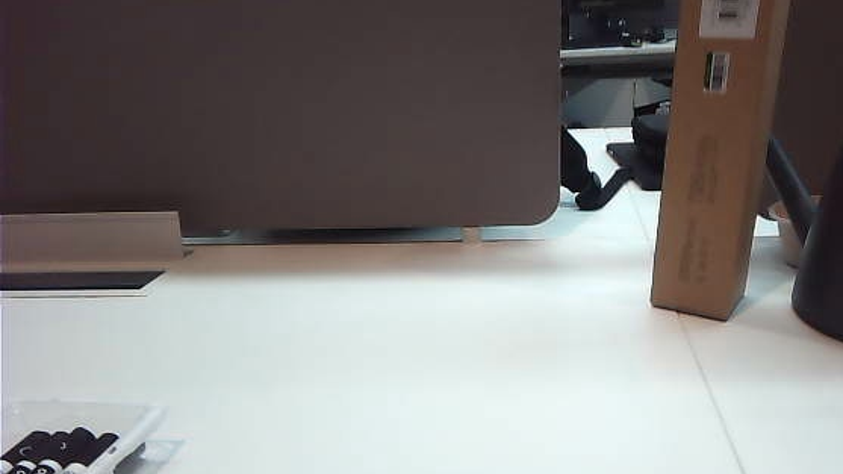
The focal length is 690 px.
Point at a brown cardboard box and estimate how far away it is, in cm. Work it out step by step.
Pixel: (734, 2)
Edges: (671, 121), (767, 133)
Size in pixels = √((767 − 671)² + (133 − 121)²) = 97 px
Real size ≈ 7.3 cm
Distance from the camera = focal length × real size / size in pixels = 690 × 7.3 / 97 = 51.9 cm
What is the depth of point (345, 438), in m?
0.441
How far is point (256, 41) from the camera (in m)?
0.707
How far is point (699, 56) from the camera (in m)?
0.523
